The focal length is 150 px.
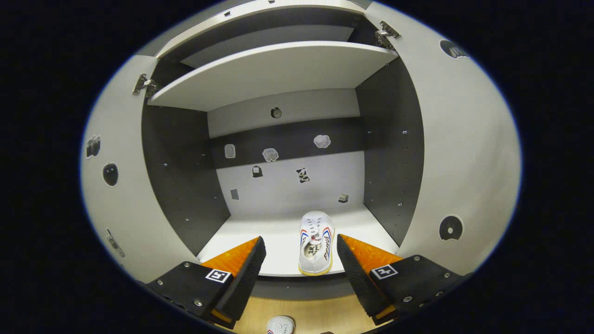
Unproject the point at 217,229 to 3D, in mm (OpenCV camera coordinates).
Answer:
(-261, 217, 398)

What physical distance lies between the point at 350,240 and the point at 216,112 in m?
0.532

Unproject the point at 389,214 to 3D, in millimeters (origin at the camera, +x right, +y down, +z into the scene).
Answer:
(228, 123, 305)

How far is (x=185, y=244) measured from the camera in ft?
0.751

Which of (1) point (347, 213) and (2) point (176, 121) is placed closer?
(2) point (176, 121)

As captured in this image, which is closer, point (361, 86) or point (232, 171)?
point (361, 86)

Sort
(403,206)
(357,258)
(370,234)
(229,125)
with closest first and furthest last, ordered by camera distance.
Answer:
1. (357,258)
2. (403,206)
3. (370,234)
4. (229,125)

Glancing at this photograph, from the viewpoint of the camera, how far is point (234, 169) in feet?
1.537

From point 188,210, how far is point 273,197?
0.284m

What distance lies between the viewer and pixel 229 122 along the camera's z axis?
1.401 ft

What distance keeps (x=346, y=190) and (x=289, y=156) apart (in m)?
0.238

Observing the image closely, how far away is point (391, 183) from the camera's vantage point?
29.6 cm

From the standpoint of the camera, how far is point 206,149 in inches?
16.49

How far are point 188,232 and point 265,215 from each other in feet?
0.944

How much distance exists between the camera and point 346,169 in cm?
46.8

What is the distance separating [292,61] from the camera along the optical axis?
0.201 meters

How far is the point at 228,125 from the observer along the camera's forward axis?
1.407 feet
